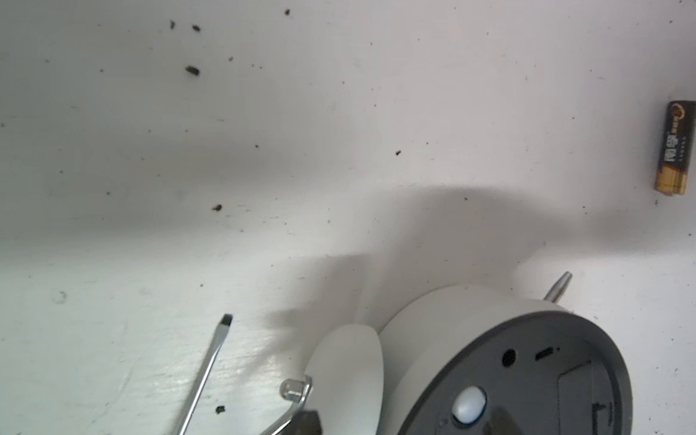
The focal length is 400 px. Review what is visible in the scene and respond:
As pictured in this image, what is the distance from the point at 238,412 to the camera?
0.166 meters

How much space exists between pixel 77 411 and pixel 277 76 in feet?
0.413

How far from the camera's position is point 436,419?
127 millimetres

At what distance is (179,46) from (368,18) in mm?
67

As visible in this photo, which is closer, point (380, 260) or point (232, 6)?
point (232, 6)

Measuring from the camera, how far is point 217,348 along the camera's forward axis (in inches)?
6.25

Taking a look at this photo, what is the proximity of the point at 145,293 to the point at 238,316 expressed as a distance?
0.031 m

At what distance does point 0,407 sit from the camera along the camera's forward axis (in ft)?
0.474

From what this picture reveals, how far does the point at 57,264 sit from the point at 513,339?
0.149 meters

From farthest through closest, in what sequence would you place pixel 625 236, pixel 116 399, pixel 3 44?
pixel 625 236, pixel 116 399, pixel 3 44

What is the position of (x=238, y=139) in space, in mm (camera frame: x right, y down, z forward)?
(-38, -26, 148)

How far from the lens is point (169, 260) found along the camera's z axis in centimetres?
14.9

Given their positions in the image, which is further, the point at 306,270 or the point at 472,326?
the point at 306,270

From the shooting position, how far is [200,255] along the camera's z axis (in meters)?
0.152

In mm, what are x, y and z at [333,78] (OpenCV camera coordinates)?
(-5, -49, 152)

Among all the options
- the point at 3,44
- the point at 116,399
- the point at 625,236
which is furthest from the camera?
the point at 625,236

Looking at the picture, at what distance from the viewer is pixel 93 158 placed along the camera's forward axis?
0.138 metres

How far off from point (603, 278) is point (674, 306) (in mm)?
75

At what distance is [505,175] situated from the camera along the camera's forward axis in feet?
0.596

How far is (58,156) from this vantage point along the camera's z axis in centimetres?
13.5

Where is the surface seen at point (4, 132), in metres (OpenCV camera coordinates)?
(-0.099, -0.024, 0.131)

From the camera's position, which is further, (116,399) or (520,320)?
(116,399)
